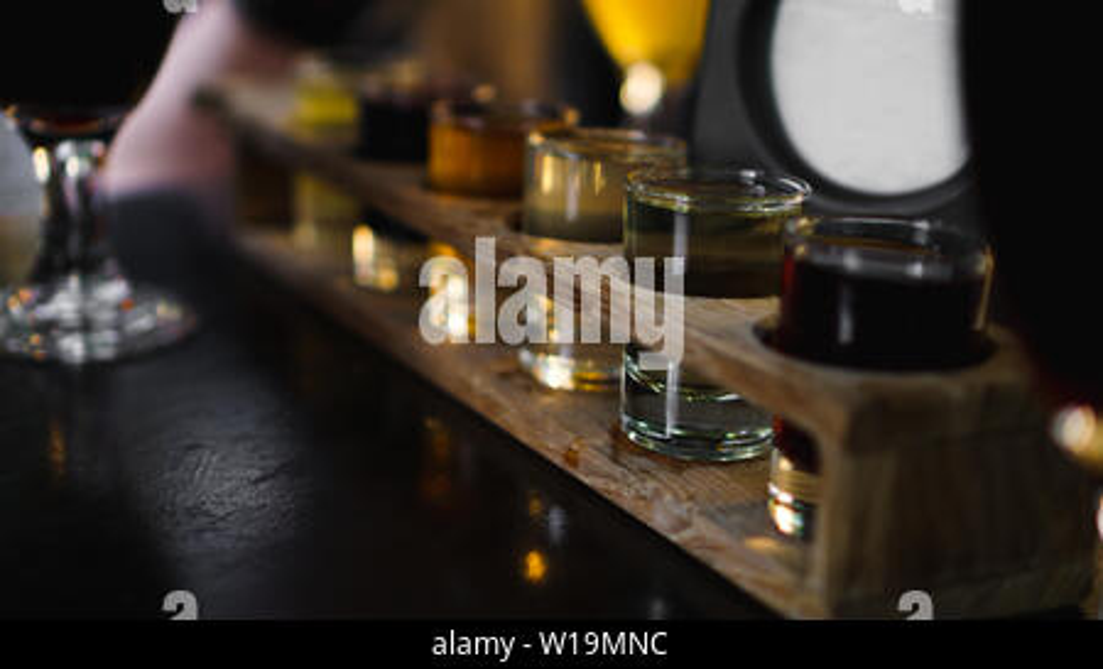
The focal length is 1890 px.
Prompt: Please, the length of the clear shot glass at (712, 270)? Reply in plain English.
Response: The object referred to as the clear shot glass at (712, 270) is roughly 0.073 m long.

Prompt: How wide does the shot glass at (871, 319) measure? Reply in plain English.
Response: The true width of the shot glass at (871, 319) is 0.044 m.

Prompt: which is larger the shot glass at (871, 319) or the glass base at (697, 442)
Reply in plain English.
Response: When the shot glass at (871, 319) is compared to the glass base at (697, 442), the one with the greater longest dimension is the shot glass.

Prompt: Estimate how far from the lens the glass rim at (898, 231) is. Reply in plain English.
Response: Along the camera's viewing axis, the glass rim at (898, 231) is 0.444 m out.

